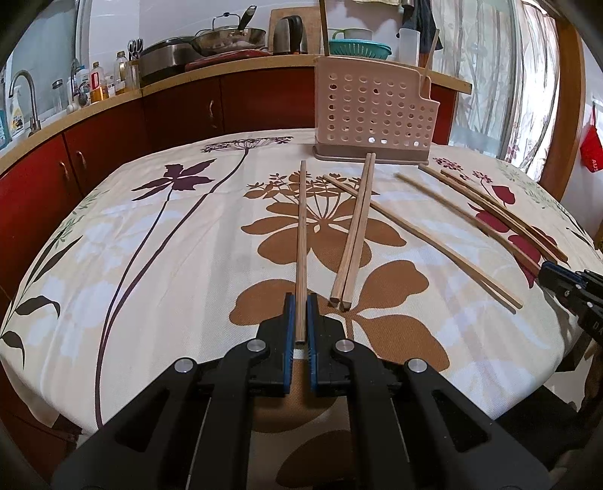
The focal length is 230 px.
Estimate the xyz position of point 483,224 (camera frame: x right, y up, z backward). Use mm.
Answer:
(191, 20, -188)

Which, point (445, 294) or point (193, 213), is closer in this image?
point (445, 294)

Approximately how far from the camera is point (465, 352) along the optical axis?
0.327 ft

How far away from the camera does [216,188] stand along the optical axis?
0.810 ft

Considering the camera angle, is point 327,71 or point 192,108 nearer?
point 327,71

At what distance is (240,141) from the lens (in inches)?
15.54

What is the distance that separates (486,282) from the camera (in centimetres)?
13.5

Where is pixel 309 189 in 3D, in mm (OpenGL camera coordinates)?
(9, 57, -240)

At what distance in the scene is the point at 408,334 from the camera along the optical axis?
114 mm

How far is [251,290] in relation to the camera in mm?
139

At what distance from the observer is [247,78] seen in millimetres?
559

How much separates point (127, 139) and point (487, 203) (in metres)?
1.00

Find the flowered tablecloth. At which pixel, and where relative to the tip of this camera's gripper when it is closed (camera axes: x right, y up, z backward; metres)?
(158, 264), offset (-0.111, 0.019, -0.026)

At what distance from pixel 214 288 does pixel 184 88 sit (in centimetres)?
79.3

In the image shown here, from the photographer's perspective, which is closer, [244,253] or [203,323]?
[203,323]

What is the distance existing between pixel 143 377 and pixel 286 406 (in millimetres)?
81

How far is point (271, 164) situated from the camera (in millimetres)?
296

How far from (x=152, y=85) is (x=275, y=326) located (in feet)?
3.10
